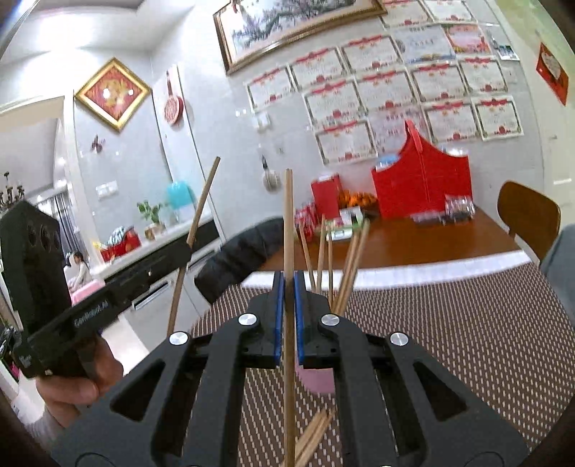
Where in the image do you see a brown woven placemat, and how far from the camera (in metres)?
(449, 341), 0.244 metres

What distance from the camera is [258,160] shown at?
4.025 ft

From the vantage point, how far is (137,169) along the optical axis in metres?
1.29

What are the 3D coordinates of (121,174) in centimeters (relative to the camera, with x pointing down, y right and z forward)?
(-32.3, -114.9, 118.1)

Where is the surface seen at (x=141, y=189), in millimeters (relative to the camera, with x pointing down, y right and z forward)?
(-228, -1049, 1320)

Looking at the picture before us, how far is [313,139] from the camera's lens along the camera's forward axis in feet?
3.45

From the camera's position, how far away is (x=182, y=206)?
56.25 inches

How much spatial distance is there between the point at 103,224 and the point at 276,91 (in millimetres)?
1316

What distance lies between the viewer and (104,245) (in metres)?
0.95

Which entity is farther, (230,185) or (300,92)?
(230,185)

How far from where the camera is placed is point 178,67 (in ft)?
4.01

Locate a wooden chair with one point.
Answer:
(528, 219)

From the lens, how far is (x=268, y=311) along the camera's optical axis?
0.08 m

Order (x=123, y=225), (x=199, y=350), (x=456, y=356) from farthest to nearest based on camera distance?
1. (x=123, y=225)
2. (x=456, y=356)
3. (x=199, y=350)

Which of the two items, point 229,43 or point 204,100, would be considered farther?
point 204,100

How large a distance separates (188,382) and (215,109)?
1462 mm

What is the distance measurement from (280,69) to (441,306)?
1210 mm

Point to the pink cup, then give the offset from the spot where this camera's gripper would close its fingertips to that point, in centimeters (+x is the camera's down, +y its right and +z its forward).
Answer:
[318,381], offset (18.2, 3.9, 11.5)

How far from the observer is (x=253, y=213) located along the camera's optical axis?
1373 mm

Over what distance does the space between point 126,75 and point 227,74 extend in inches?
38.69
